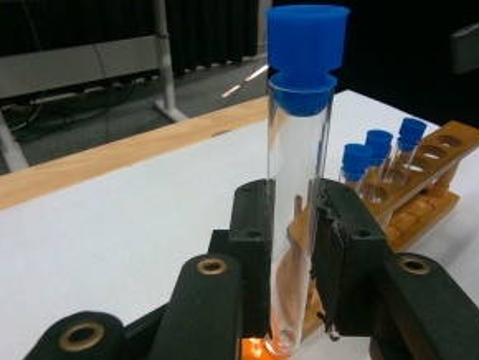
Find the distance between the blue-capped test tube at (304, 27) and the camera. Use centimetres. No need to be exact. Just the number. 6
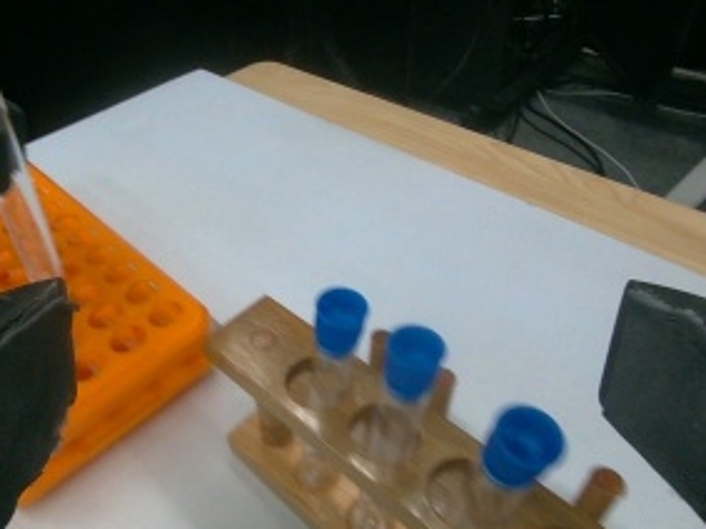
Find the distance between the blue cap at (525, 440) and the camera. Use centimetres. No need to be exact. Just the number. 13
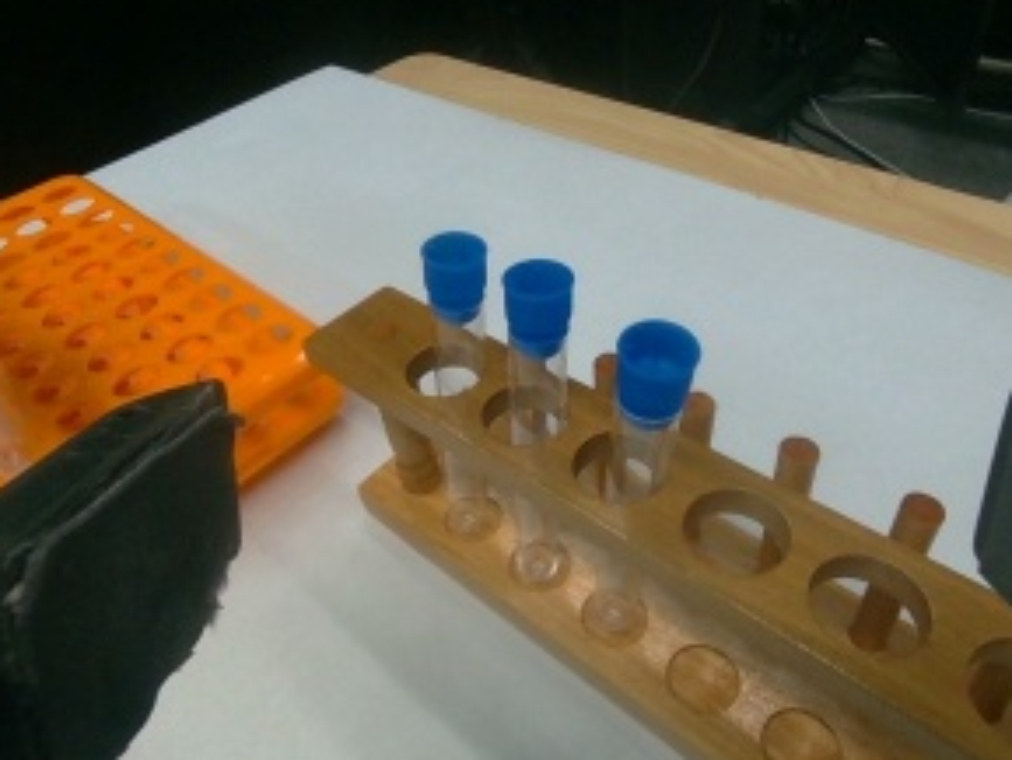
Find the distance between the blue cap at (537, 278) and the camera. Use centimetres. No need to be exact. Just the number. 18
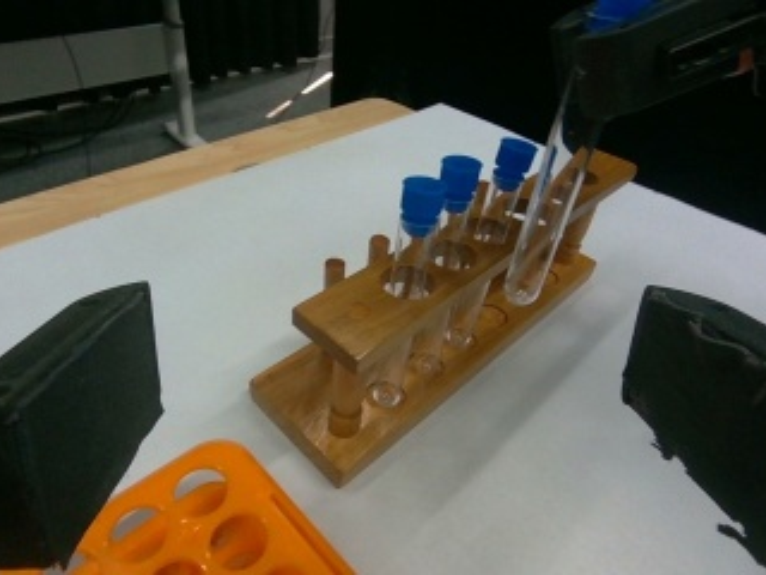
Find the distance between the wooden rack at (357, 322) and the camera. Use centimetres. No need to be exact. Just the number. 19
